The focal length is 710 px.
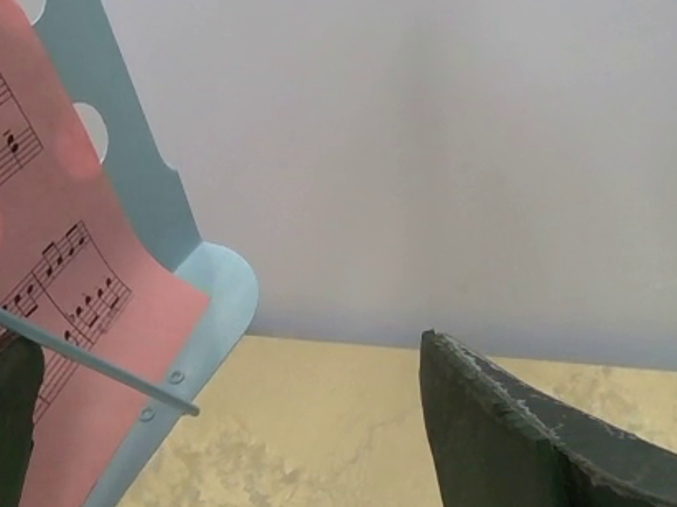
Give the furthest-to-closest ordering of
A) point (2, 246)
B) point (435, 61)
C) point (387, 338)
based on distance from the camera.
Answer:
point (387, 338) > point (435, 61) > point (2, 246)

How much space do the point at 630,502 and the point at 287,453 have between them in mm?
666

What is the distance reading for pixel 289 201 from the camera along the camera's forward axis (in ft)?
2.450

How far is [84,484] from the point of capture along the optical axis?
0.176 m

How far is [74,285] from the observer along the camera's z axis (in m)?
0.198

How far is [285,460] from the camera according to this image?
0.704 meters

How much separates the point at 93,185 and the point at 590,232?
557 millimetres

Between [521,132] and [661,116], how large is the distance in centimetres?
10.7

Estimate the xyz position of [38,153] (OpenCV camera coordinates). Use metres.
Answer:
(-0.081, -0.027, 0.183)

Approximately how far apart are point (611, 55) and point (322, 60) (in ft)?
0.779

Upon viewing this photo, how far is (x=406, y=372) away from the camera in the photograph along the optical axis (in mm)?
767

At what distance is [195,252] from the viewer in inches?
9.42

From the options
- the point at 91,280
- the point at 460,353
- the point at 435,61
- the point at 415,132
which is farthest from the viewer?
the point at 415,132

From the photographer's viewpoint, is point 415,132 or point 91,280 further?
point 415,132

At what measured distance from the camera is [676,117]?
1.916ft

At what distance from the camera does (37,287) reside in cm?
18.7

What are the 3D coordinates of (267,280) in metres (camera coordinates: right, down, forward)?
(-0.086, 0.031, 0.831)

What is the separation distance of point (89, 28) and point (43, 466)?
12.0 cm

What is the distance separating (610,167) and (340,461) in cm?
36.4

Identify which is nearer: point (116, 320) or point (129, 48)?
point (116, 320)

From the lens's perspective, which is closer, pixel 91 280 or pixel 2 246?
pixel 2 246

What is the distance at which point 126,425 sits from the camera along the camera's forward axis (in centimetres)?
19.0

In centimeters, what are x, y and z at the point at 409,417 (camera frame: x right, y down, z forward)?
(6.8, 16.2, 72.0)
